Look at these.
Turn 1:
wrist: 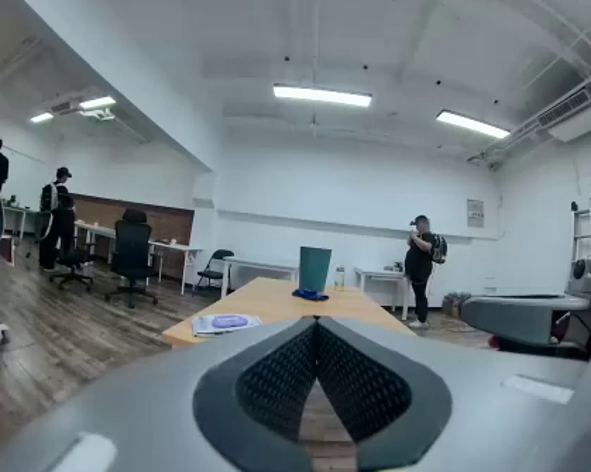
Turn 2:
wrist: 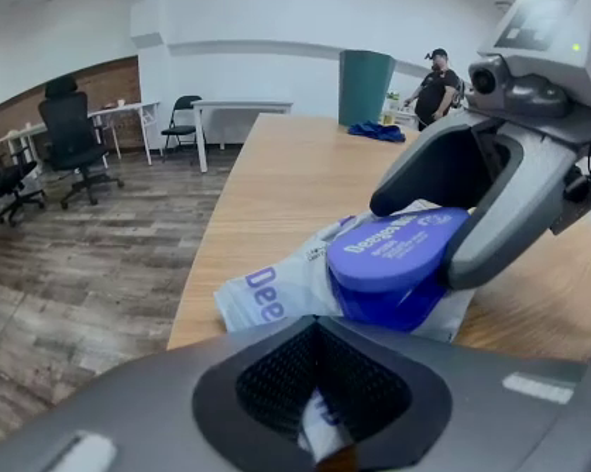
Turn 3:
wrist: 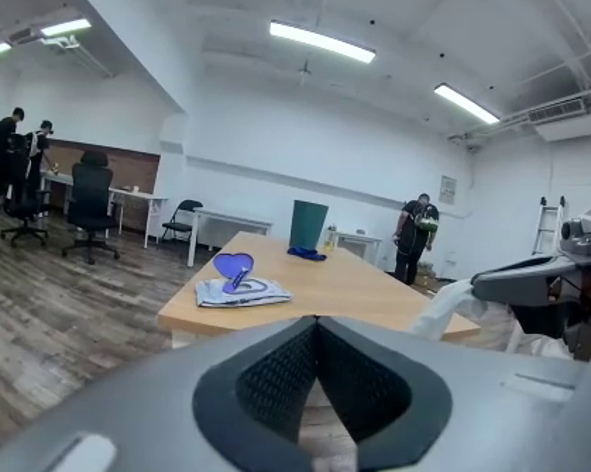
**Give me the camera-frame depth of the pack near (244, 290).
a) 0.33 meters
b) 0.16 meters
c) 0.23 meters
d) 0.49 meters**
d

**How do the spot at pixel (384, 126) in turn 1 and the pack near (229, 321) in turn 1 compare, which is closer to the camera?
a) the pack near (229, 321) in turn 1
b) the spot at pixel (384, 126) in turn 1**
a

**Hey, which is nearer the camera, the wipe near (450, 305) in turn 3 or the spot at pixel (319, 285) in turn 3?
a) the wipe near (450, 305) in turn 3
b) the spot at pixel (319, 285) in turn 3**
a

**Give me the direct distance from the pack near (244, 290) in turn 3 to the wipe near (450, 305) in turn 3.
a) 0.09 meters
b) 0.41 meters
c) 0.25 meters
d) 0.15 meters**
b

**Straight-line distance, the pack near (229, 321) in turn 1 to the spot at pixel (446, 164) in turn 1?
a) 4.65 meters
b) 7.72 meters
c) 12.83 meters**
a

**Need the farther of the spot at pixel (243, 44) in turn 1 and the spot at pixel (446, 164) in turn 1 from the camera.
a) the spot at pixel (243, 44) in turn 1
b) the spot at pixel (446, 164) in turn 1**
b

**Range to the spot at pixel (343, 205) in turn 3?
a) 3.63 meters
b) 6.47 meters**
a

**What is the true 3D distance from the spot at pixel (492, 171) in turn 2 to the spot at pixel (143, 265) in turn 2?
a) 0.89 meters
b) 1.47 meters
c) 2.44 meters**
b

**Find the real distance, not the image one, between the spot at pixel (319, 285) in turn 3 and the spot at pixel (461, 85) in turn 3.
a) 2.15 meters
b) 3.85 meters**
b

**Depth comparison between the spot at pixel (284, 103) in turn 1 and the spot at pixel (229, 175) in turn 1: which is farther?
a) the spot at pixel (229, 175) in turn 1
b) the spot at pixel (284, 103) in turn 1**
a

